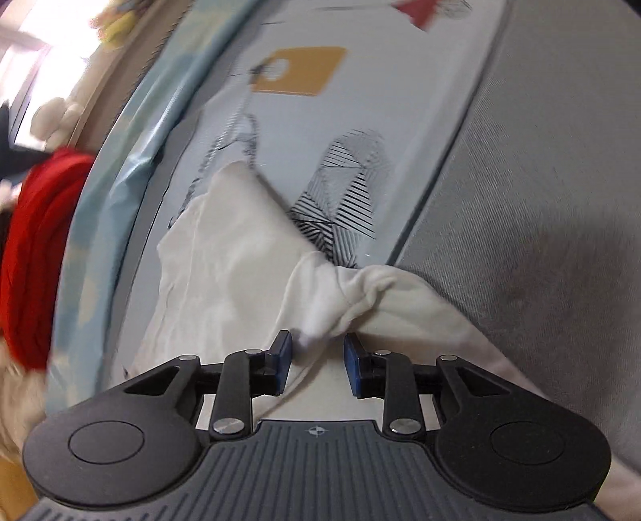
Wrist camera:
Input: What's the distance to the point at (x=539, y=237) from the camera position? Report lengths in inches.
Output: About 5.1in
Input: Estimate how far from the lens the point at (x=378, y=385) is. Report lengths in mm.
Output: About 94mm
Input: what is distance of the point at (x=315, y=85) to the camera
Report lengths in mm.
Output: About 255mm
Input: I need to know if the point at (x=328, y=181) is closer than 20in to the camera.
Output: Yes
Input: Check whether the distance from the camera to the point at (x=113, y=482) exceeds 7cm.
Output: No
